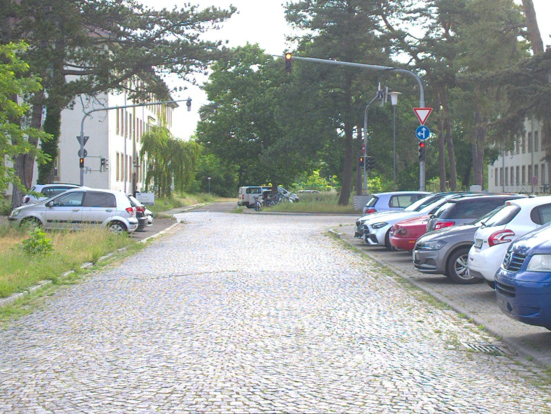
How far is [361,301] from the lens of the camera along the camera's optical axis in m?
16.2

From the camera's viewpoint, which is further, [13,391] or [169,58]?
[169,58]

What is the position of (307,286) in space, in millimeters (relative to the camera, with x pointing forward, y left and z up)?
(18360, -498, -1230)

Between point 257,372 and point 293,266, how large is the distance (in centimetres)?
1315

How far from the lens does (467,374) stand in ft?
34.1

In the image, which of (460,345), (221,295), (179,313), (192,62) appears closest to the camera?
(460,345)

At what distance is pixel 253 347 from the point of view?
11.4m

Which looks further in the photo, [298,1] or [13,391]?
[298,1]

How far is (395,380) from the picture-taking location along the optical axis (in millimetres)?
9763

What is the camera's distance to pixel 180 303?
50.9ft

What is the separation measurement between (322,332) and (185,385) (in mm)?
3906

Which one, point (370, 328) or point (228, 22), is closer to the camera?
point (370, 328)

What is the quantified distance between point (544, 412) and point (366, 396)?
132 centimetres

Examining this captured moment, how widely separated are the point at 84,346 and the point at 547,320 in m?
4.60

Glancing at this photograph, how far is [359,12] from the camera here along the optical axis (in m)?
79.0

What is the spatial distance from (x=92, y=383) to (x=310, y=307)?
615cm

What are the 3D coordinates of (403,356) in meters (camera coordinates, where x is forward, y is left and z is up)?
(11.31, -1.23, -1.42)

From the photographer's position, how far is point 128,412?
26.6 ft

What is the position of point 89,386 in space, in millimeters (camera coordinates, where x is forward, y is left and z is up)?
(9204, 1452, -1390)

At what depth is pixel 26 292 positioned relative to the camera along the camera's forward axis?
17.1m

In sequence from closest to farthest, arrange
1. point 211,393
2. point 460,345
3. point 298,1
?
1. point 211,393
2. point 460,345
3. point 298,1

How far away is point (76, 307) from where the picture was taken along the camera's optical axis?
50.7 feet

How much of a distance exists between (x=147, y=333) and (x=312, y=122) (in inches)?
2601
